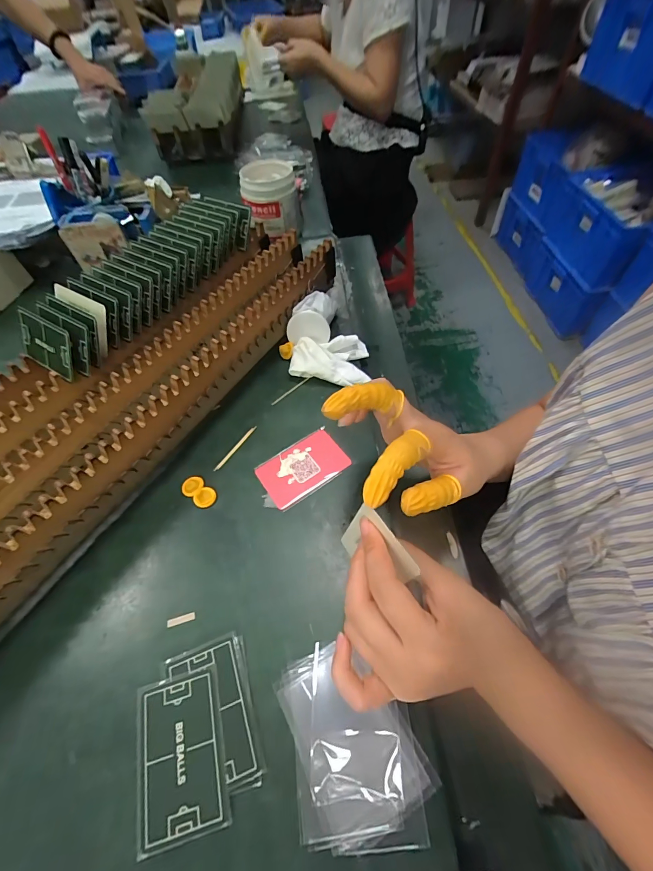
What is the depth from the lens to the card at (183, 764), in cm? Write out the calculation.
Edges: (181, 677), (181, 845)
Actual span across the view ≈ 11.3 cm
Span in pixels = 845 - 677 = 168 px
Focal length ≈ 360 px
Depth = focal length × actual span / span in pixels = 360 × 11.3 / 168 = 24.2 cm
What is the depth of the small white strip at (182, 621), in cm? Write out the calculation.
Edges: (166, 625), (195, 615)
Actual span across the view ≈ 2.5 cm
Span in pixels = √((195 - 166)² + (625 - 615)²) = 31 px
Depth = focal length × actual span / span in pixels = 360 × 2.5 / 31 = 29.0 cm
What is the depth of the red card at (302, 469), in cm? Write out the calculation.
Edges: (266, 492), (338, 445)
Actual span across the view ≈ 8.8 cm
Span in pixels = √((338 - 266)² + (492 - 445)²) = 86 px
Depth = focal length × actual span / span in pixels = 360 × 8.8 / 86 = 36.8 cm
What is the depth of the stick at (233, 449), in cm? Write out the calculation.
Edges: (255, 426), (215, 471)
Actual span across the view ≈ 6.5 cm
Span in pixels = √((255 - 215)² + (471 - 426)²) = 60 px
Depth = focal length × actual span / span in pixels = 360 × 6.5 / 60 = 39.0 cm
